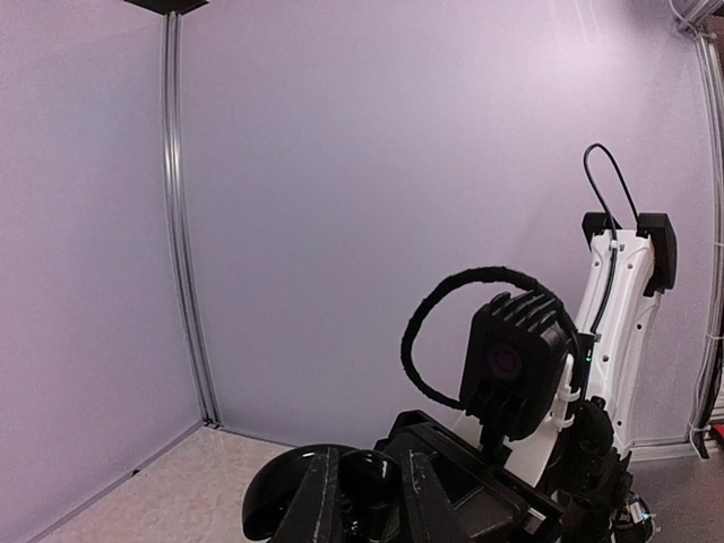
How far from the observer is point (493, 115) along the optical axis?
1.860 feet

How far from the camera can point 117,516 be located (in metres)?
0.482

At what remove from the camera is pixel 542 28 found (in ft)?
1.668

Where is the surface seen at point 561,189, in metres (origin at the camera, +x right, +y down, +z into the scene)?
(0.303, -0.127, 0.552)

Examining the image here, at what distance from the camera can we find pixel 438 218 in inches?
24.67

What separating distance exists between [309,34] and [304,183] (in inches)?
11.16

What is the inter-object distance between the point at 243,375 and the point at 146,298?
26.5 cm

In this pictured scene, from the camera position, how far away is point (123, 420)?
64.3 centimetres

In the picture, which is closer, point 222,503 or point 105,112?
point 222,503

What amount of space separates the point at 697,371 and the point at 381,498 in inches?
28.13

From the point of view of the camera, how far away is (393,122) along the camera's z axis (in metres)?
0.622

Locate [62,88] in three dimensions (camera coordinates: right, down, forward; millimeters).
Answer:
(-525, -321, 506)

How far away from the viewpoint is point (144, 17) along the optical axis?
65.2cm

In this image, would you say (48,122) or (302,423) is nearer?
(48,122)

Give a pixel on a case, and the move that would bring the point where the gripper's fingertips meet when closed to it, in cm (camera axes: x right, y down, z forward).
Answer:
[277, 498], offset (-2.7, 1.6, 0.9)

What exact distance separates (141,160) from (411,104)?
538 mm

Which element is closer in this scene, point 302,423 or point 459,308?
point 459,308

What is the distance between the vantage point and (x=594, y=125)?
0.514 metres
